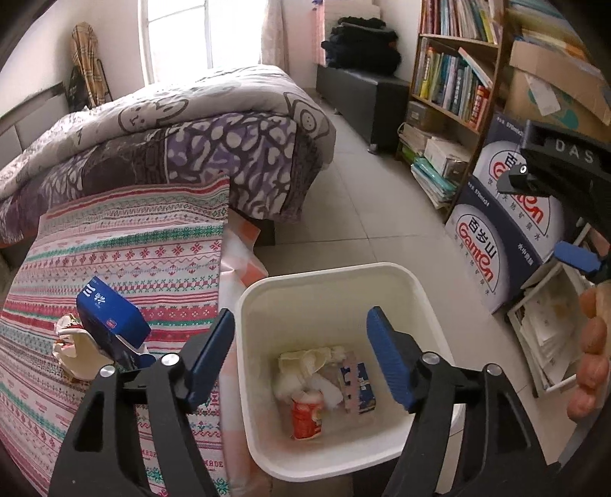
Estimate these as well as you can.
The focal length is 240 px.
Input: depth of the surface at [498, 316]
(in cm)
Output: Approximately 50.2 centimeters.
Input: Checking: how far is the surface at [245, 273] from the surface at [328, 213] (cm)?
Output: Somewhere around 51.5 centimeters.
Input: Estimate the camera's range to the surface at [435, 201]. (in cm)
Output: That's 73.7 centimeters.
Input: The surface at [315, 433] or the surface at [236, 286]: which one is farther away from the camera?
Output: Looks like the surface at [315, 433].
Input: So how far is the surface at [464, 280] from the surface at [315, 433] (cm)?
Output: Around 59.2 centimeters.
Input: Less than 70 centimeters from the camera: is that where the surface at [245, 273] is? Yes or no?
Output: Yes.
Input: How far away does the surface at [328, 213] sit from the point where this was shot (cm)?
Output: 76.2 centimeters or so.
Input: Depth of the surface at [464, 280] from the viewer (cm)?
Output: Roughly 59.2 centimeters.
